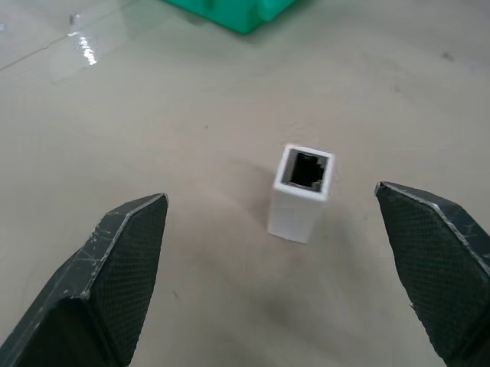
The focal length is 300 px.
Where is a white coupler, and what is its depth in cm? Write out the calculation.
Position in the image: (304, 192)
Endpoints: (272, 188), (325, 200)
Span in the image = √((325 − 272)² + (200 − 188)²) = 54 px
True span ≈ 1.7 cm
Distance = focal length × true span / span in the image = 300 × 1.7 / 54 = 9.4 cm
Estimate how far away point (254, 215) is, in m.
0.127
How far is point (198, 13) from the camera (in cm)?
21.4
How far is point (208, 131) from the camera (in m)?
0.155
